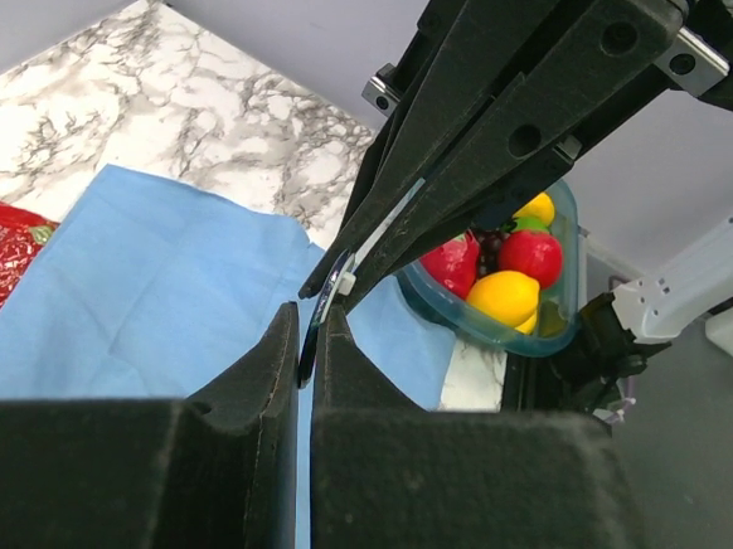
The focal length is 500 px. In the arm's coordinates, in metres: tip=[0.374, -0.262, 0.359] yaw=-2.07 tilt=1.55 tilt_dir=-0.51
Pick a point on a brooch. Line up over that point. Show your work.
Brooch: pixel (323, 299)
Spot straight below the gripper: (172, 517)
Error right in the picture ≈ 0.000 m
Error up in the picture ≈ 0.001 m
Picture right, in the arm's axes = (cos(yaw), sin(yaw)) = (cos(-2.07), sin(-2.07)) = (-0.479, -0.878)
Picture up, in the arm's axes = (-sin(yaw), cos(yaw)) = (0.878, -0.479)
Move = error right · picture right + error up · picture up = 0.000 · (-0.479, -0.878) + 0.001 · (0.878, -0.479) = (0.001, 0.000) m
Goal = tip + move = (0.374, -0.262) + (0.001, 0.000) = (0.375, -0.262) m
Length of the move = √(0.001² + 0.000²) = 0.001 m
Lined up before moving (within 0.02 m)? 0.001 < 0.02, so yes
